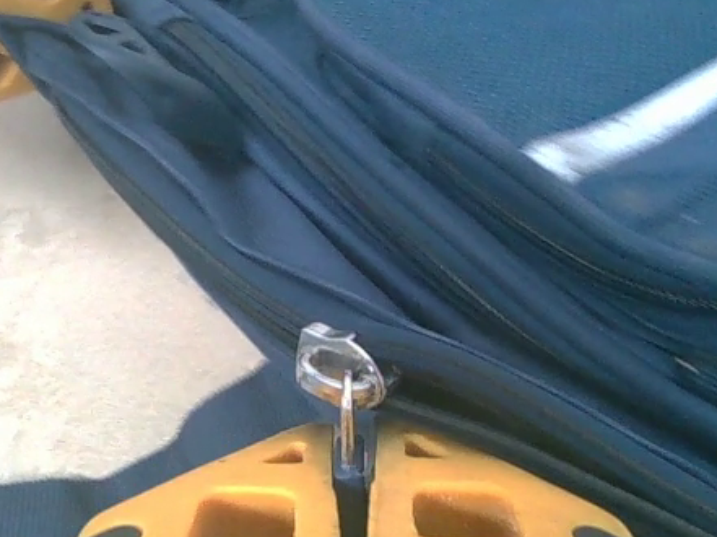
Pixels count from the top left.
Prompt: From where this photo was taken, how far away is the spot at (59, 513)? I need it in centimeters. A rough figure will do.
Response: 16 cm

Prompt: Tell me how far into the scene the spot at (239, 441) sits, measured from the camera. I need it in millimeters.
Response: 170 mm

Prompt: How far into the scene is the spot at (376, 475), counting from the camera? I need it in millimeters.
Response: 76 mm

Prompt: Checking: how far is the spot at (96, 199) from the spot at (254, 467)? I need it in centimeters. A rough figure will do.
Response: 18 cm

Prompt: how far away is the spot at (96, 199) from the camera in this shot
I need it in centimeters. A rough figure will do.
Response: 23 cm

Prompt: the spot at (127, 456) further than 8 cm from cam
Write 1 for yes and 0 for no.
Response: 1

